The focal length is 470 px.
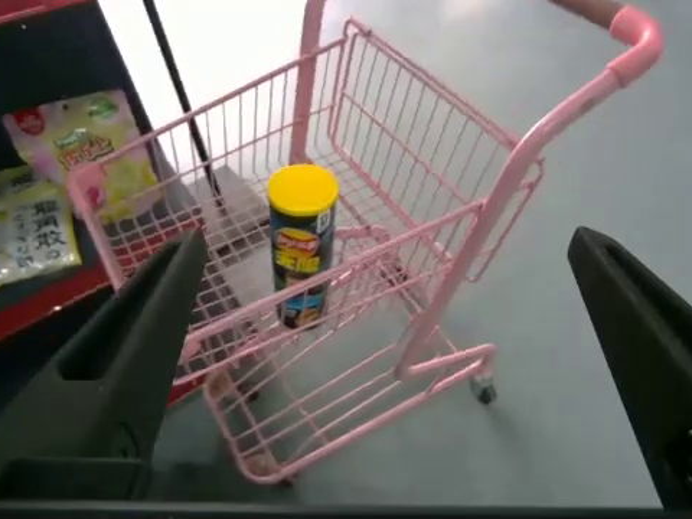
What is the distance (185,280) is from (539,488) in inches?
44.30

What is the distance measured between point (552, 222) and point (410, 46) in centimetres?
107.0

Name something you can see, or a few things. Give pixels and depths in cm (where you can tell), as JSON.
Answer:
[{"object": "pink wire cart", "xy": [509, 144]}, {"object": "yellow lid", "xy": [303, 189], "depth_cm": 45.5}]

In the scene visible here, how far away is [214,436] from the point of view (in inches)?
41.81

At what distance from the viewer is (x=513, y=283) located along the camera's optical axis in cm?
131.6

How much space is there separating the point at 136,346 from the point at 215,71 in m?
2.083

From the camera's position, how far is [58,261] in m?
0.754

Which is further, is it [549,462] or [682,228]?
[682,228]

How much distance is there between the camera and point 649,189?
1547 mm

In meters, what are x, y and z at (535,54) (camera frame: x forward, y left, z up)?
(2.049, -0.815, 0.883)

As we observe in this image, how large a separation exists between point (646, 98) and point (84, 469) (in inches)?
87.72

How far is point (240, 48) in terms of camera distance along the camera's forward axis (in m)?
2.037

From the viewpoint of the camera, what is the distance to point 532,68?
199.0cm

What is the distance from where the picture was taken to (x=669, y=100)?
183.2 cm

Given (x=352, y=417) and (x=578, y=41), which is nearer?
(x=352, y=417)

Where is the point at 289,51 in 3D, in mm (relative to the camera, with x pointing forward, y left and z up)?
(2056, 243, 894)

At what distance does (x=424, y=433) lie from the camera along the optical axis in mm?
1083

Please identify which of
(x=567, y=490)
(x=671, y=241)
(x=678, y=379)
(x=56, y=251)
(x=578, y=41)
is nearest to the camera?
(x=678, y=379)
